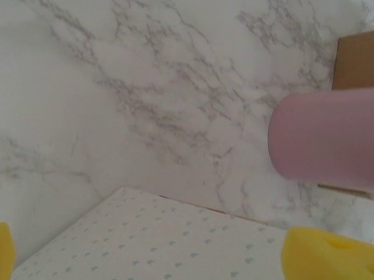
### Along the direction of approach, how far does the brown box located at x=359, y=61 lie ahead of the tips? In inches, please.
The brown box located at x=359, y=61: 13.4 in.

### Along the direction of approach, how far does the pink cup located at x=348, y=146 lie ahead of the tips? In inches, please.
The pink cup located at x=348, y=146: 7.7 in.

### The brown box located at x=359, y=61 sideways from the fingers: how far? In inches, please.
10.3 in to the right.

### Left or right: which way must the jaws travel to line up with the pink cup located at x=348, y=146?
Going by the photo, right.

